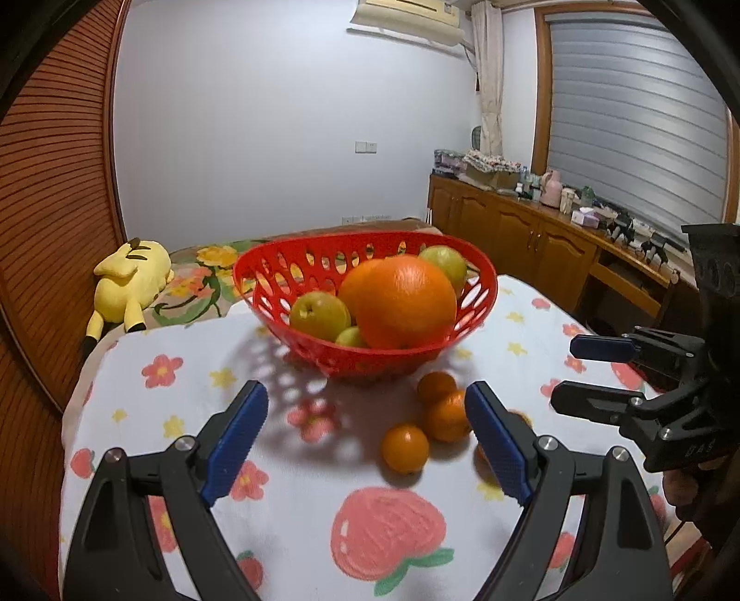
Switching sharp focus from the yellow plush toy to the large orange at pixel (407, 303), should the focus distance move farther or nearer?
nearer

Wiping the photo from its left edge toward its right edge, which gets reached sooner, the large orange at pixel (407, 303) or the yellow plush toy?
the yellow plush toy

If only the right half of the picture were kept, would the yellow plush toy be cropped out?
yes

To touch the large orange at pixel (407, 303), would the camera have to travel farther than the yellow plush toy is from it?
no

